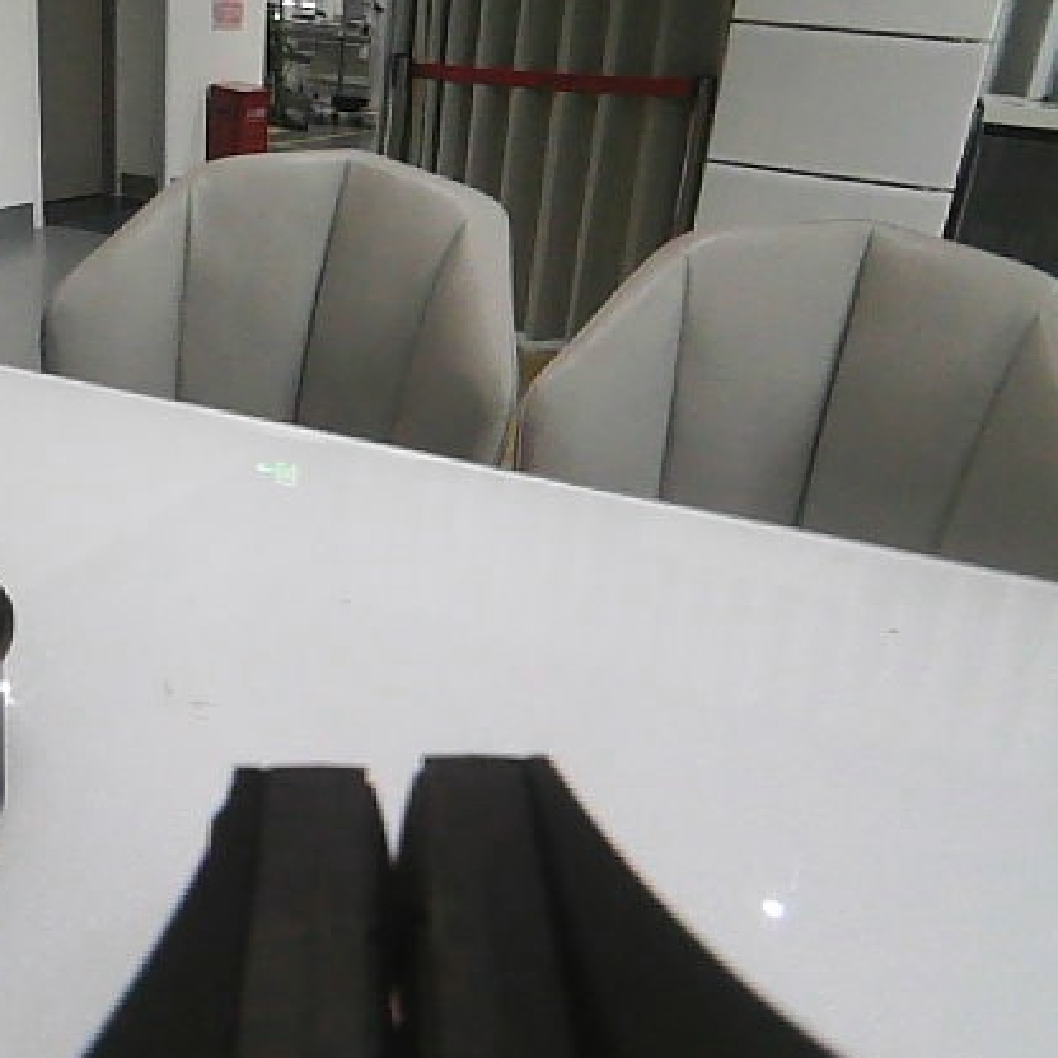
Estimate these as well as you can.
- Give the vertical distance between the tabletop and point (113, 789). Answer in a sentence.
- Relative to the tabletop, the height of point (113, 789) is 0.0 cm.
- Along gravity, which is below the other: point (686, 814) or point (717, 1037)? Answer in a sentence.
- The one that's lower is point (686, 814).
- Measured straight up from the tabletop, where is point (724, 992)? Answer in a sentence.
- Point (724, 992) is 25.8 cm above the tabletop.
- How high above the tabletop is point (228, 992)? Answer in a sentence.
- Measured up from the tabletop, point (228, 992) is at 25.4 cm.
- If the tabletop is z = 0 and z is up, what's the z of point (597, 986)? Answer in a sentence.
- Point (597, 986) is 25.7 cm above the tabletop.
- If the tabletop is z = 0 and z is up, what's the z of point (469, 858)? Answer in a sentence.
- Point (469, 858) is 25.1 cm above the tabletop.
